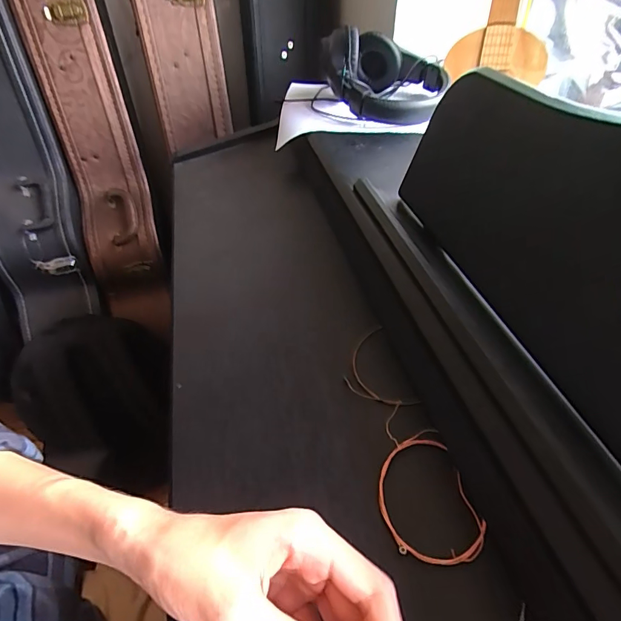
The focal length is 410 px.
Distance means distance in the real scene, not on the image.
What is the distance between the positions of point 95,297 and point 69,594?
755mm

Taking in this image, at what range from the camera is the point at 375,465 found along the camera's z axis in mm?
277

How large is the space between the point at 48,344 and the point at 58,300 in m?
0.12

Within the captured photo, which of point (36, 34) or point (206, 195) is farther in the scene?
point (36, 34)

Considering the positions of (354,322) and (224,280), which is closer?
(354,322)

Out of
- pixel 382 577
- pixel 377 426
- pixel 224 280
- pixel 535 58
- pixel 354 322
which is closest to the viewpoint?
pixel 382 577

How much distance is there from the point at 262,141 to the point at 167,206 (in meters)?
0.64

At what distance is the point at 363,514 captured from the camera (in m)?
0.26

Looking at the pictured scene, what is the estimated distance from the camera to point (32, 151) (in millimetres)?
880

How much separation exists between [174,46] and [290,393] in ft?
2.95

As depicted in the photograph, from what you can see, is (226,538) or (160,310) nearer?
(226,538)

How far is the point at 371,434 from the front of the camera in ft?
0.96

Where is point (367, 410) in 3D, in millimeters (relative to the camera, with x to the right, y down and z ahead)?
(43, 75, 309)

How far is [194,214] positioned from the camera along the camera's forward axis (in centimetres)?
55.5

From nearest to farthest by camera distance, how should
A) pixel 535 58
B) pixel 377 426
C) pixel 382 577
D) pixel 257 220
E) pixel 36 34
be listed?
pixel 382 577 → pixel 377 426 → pixel 257 220 → pixel 535 58 → pixel 36 34

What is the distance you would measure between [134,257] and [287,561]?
2.887 feet

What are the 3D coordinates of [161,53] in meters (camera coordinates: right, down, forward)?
(-0.322, -0.556, 0.886)

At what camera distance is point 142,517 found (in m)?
0.22

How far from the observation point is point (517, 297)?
0.47m

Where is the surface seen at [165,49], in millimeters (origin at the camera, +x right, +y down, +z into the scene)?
(-314, -564, 885)

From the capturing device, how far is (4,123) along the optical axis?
33.49 inches

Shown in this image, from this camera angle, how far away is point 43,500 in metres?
0.24

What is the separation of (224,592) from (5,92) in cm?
104.6
